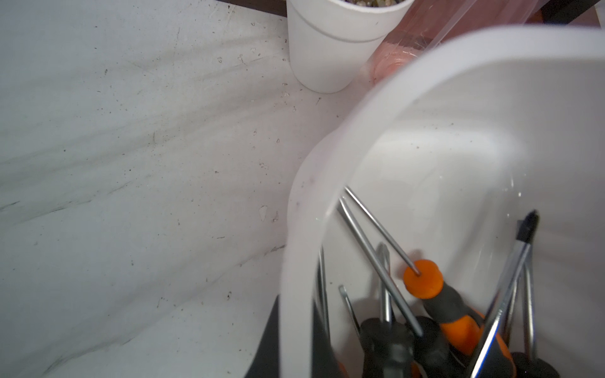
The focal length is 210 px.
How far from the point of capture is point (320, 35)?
5.79 inches

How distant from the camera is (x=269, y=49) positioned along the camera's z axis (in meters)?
0.217

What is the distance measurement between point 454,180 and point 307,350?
11.1 centimetres

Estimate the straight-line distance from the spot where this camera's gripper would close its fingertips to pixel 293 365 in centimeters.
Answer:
3.8

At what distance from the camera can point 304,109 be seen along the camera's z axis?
0.205 metres

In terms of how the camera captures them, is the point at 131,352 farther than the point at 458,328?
Yes

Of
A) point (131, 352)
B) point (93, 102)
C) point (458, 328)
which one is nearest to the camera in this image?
point (458, 328)

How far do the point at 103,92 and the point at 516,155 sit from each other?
0.301 meters

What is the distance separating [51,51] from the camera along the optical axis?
187mm

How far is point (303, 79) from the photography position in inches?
8.06

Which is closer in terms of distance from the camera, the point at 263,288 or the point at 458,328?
the point at 458,328

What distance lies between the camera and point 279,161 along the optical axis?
189 millimetres

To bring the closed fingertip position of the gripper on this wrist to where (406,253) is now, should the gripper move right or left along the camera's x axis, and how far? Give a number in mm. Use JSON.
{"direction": "right", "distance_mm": 61}

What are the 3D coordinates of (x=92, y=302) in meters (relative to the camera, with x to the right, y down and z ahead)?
(-0.143, 0.075, 0.146)

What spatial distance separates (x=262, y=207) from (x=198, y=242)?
55mm

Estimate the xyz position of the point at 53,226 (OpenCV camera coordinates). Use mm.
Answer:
(-180, 27, 154)

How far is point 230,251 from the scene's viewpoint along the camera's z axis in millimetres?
165

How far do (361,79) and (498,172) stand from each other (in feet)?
0.498

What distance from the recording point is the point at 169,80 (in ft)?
0.638

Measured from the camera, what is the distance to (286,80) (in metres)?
0.211

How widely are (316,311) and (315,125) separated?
0.161 meters

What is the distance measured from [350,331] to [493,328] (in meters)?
0.073

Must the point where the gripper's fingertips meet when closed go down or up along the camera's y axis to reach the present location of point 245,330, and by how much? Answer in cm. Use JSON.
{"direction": "down", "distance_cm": 4.8}

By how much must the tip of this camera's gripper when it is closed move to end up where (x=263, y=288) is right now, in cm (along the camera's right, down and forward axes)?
(-2.8, 2.2, 6.7)

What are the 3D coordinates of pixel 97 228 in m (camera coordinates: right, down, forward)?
(-0.151, 0.029, 0.157)

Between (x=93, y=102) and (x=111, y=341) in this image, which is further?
(x=93, y=102)

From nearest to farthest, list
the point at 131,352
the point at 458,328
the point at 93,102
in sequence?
the point at 458,328 → the point at 131,352 → the point at 93,102
